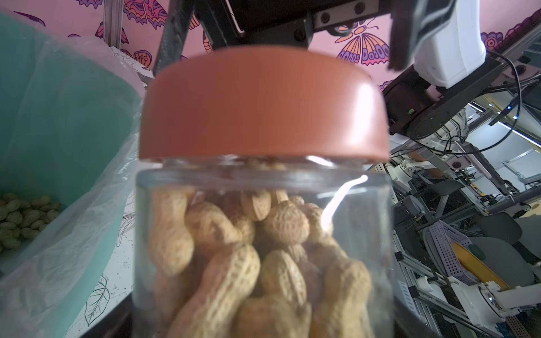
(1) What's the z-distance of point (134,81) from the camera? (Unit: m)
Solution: 0.178 meters.
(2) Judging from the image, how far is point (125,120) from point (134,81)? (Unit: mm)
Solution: 43 millimeters.
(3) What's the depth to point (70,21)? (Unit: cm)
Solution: 49.7 centimeters.
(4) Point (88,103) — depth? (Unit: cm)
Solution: 19.5 centimeters.
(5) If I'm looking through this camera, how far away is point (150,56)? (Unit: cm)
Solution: 66.1 centimeters.
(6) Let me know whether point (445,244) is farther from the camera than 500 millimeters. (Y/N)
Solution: Y.
